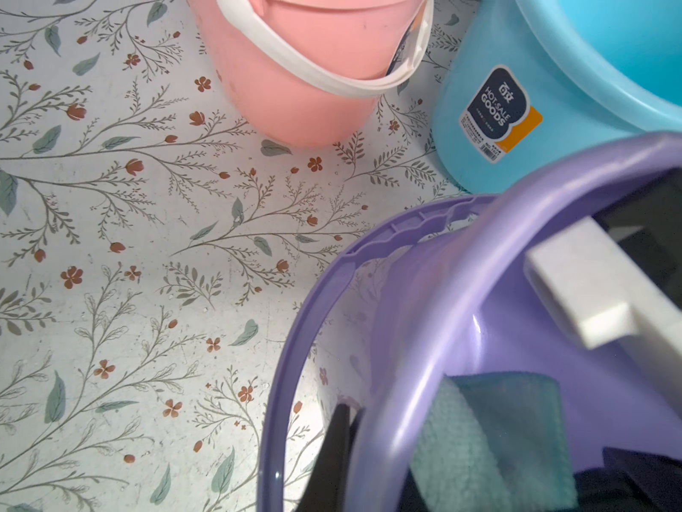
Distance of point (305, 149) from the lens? 31.4 centimeters
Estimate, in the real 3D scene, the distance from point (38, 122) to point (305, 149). 24.4 centimeters
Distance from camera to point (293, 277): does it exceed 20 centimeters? yes
